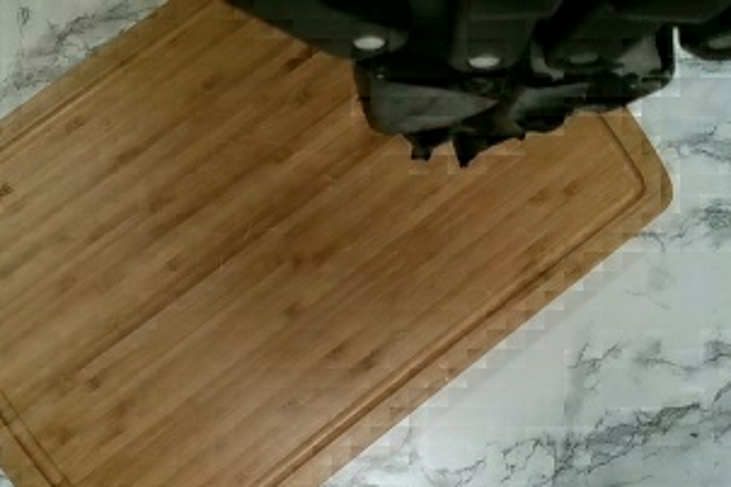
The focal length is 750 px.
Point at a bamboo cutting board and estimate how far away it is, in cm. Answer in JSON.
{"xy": [248, 304], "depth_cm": 43.8}
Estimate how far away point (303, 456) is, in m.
0.425
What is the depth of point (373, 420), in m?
0.429
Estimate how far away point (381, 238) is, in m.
0.442
